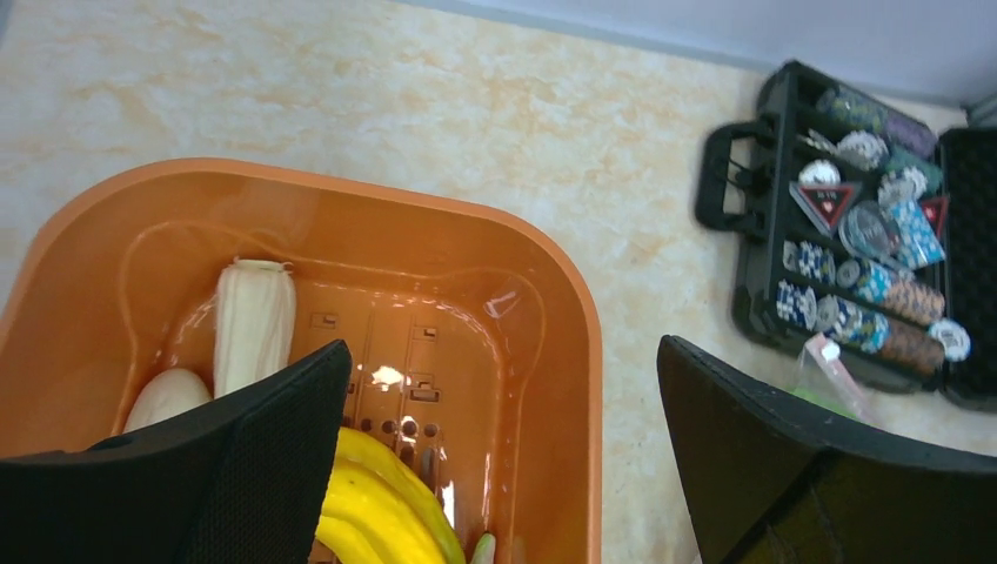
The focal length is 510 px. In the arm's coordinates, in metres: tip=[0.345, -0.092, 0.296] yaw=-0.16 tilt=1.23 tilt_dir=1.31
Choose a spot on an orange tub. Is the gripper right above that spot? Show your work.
Orange tub: pixel (452, 296)
Going straight down, the gripper lands at: (416, 421)
Gap right in the image ≈ 0.018 m
Gap up in the image ≈ 0.093 m
Image right, in the arm's axes = (cos(yaw), sin(yaw)) = (cos(-0.16), sin(-0.16)) = (0.987, -0.159)
Image up, in the arm's axes = (-sin(yaw), cos(yaw)) = (0.159, 0.987)
Move = gap right × image right + gap up × image up = 0.018 × (0.987, -0.159) + 0.093 × (0.159, 0.987) = (0.033, 0.089) m
Target = tip + move = (0.345, -0.092) + (0.033, 0.089) = (0.378, -0.003) m
Length of the move = √(0.033² + 0.089²) = 0.095 m
Lined up (within 0.02 m)? 0.095 ≥ 0.02, so no
